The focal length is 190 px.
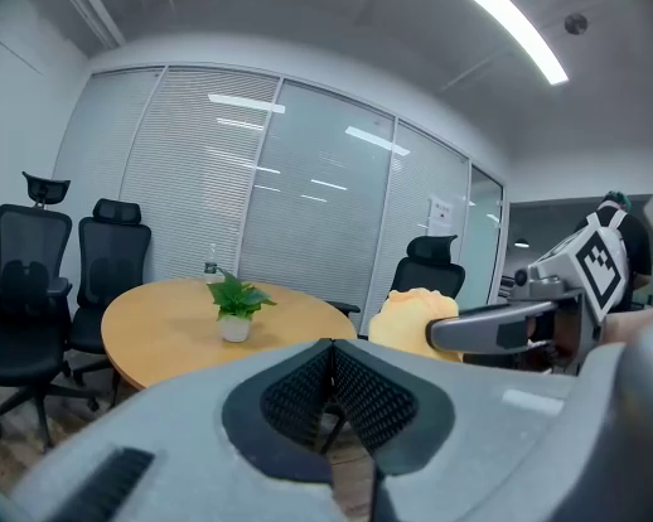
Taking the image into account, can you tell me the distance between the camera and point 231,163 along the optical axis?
1249mm

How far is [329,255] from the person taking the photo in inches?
60.01

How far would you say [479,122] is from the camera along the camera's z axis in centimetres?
182.5

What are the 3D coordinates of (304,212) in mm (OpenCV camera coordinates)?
(-172, -375, 1433)

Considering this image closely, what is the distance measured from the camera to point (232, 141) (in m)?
1.224

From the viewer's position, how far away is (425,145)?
164.6 cm

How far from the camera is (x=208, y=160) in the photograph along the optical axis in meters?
1.201

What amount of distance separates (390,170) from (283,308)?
4.843ft

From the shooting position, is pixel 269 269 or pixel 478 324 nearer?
pixel 478 324

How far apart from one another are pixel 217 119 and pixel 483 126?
3.299 m

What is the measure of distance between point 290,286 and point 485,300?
2737 mm

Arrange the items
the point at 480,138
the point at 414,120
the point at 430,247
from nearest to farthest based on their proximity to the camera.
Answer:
the point at 430,247, the point at 414,120, the point at 480,138

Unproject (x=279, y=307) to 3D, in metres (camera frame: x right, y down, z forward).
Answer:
(-0.228, 0.224, 0.899)

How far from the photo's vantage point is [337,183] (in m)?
1.468

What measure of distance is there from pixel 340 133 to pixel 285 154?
524mm

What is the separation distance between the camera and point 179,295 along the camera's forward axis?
2.444ft

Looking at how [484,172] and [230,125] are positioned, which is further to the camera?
[484,172]

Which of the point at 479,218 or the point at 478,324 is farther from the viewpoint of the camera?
the point at 479,218

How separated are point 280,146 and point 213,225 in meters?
0.790

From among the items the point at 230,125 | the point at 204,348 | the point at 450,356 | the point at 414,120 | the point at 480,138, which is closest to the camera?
the point at 450,356

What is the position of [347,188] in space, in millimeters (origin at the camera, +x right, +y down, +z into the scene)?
(171, -599, 1493)

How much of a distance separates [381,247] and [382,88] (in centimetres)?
164.2

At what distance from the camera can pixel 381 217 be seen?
159.9cm
